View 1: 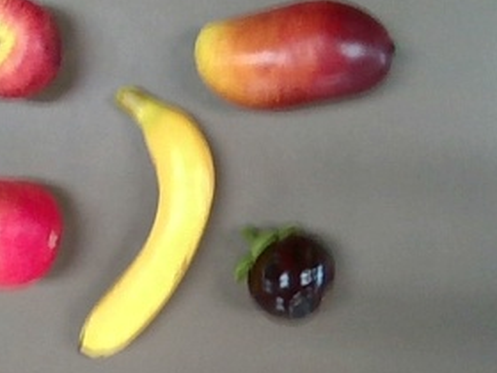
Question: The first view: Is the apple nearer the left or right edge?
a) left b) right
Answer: a)

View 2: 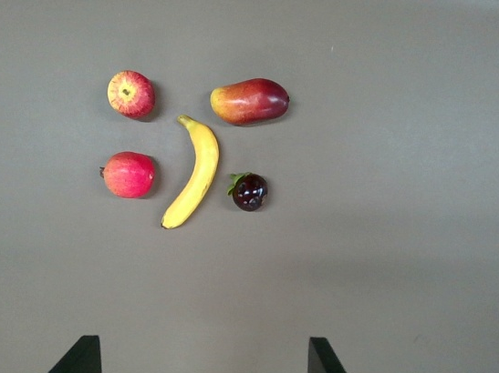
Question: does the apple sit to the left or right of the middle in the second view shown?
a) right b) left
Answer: b)

